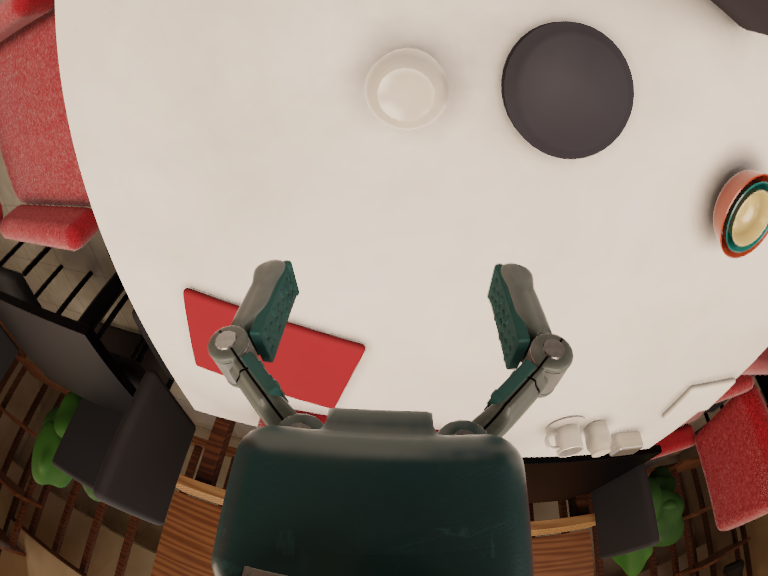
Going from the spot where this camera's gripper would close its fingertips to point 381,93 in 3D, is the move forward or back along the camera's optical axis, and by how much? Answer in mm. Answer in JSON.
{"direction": "forward", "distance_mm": 90}

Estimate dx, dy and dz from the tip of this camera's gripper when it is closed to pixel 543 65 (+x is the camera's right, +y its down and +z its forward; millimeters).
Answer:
(140, -195, 115)

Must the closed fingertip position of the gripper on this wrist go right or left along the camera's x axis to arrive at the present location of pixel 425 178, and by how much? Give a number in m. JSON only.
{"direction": "right", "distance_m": 0.042}

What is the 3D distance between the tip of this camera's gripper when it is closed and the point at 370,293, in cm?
35.2

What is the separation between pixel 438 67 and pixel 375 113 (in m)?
0.059

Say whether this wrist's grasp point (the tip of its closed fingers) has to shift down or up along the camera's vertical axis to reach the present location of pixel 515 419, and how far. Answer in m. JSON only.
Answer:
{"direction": "down", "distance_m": 0.036}

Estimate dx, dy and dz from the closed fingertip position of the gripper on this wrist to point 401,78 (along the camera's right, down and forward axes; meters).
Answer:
(0.009, -0.139, 0.082)

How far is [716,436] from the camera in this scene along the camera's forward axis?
3.224 feet

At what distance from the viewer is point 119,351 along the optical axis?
5.928 feet

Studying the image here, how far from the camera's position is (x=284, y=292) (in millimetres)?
111

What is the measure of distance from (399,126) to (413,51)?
0.194ft

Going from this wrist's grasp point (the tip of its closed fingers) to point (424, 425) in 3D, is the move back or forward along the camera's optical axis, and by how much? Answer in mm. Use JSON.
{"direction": "back", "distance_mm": 58}

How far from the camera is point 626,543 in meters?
0.976

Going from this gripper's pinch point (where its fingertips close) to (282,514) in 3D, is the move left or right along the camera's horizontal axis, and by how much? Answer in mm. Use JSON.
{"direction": "left", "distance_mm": 20}

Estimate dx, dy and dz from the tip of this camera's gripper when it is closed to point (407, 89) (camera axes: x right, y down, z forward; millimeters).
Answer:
(13, -133, 87)

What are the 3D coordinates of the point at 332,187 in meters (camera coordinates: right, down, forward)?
(-0.058, -0.113, 0.367)

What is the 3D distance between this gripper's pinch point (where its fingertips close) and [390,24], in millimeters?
266

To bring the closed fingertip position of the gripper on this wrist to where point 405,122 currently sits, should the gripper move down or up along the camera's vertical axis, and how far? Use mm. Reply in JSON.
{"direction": "up", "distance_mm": 115}

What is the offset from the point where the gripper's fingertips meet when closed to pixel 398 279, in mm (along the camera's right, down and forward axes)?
(16, -7, 330)

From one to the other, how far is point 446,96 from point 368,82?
0.190 ft
